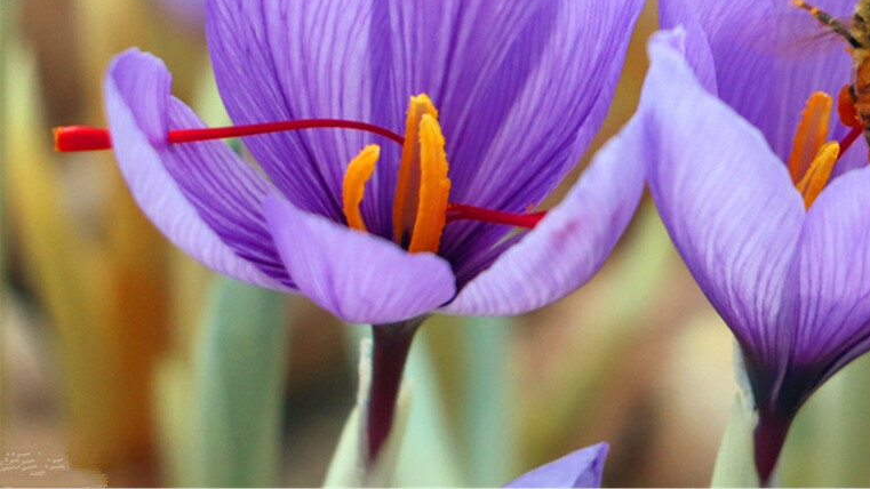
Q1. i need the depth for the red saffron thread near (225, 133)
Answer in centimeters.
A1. ~12.9 centimeters

